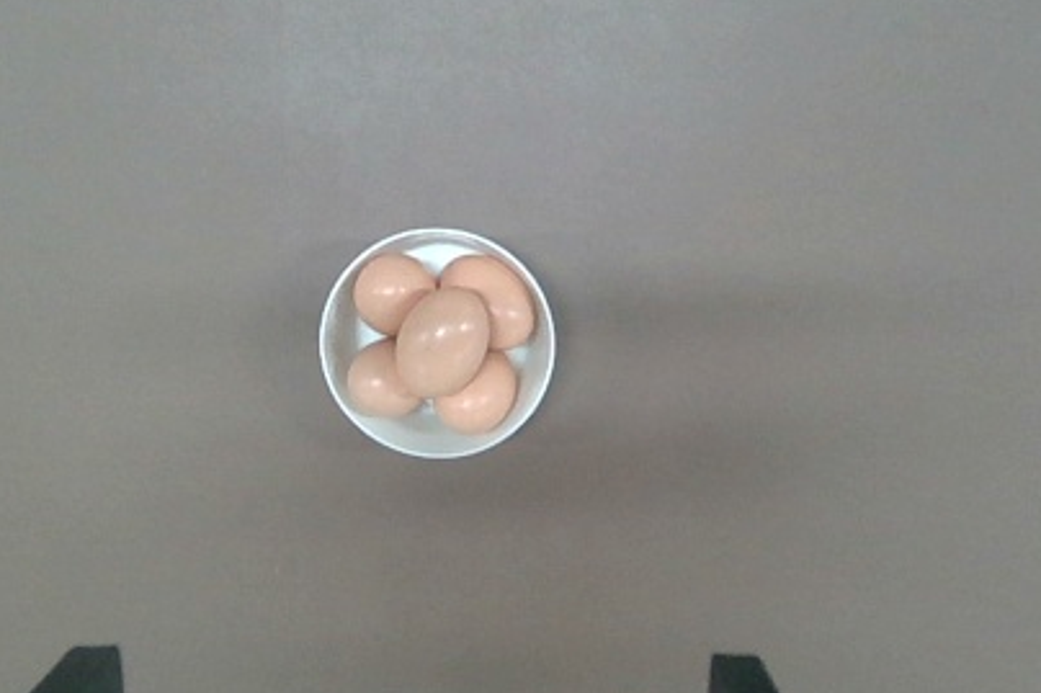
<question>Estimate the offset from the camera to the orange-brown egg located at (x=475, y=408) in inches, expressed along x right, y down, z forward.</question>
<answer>(-0.3, 1.9, 20.0)</answer>
